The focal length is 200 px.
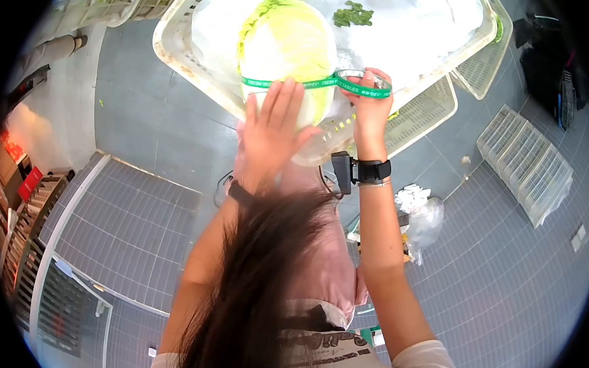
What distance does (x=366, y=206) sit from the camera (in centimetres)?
31.3

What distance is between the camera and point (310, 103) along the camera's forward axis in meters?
0.274

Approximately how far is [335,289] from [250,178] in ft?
0.927

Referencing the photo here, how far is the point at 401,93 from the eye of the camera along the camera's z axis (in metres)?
0.314

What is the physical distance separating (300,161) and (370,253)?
216mm

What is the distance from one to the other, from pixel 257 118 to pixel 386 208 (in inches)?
9.47

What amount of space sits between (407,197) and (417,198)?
14.4 cm

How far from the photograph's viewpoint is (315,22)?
0.196 meters

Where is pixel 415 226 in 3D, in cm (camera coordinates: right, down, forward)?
(111.1, 38.5, 161.0)

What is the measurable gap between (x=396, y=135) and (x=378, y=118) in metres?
0.681

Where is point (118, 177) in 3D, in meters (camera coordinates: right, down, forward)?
(-1.217, -0.050, 1.011)

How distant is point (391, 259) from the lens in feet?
0.939

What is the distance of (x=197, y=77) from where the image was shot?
0.275 meters

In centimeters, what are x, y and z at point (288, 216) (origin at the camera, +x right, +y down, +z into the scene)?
(-0.4, 2.2, 13.3)

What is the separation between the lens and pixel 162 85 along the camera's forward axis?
849 mm

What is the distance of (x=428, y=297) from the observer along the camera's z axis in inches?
57.89

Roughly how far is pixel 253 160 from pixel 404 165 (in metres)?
1.360

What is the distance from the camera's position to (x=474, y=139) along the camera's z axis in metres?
1.178
